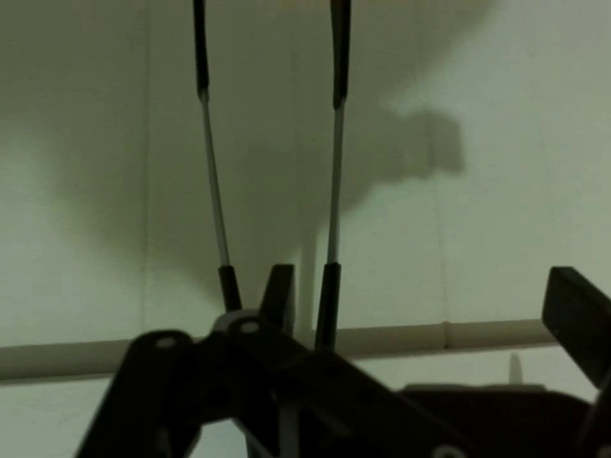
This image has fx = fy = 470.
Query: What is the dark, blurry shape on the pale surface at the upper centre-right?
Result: It is a shadow cast on the pale surface.
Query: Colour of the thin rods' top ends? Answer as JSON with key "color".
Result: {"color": "black"}
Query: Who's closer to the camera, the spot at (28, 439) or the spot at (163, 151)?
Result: The spot at (28, 439)
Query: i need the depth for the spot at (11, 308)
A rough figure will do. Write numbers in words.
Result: Twenty-four centimetres
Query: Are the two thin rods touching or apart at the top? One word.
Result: Apart
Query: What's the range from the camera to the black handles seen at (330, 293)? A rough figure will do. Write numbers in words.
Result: Twenty-five centimetres
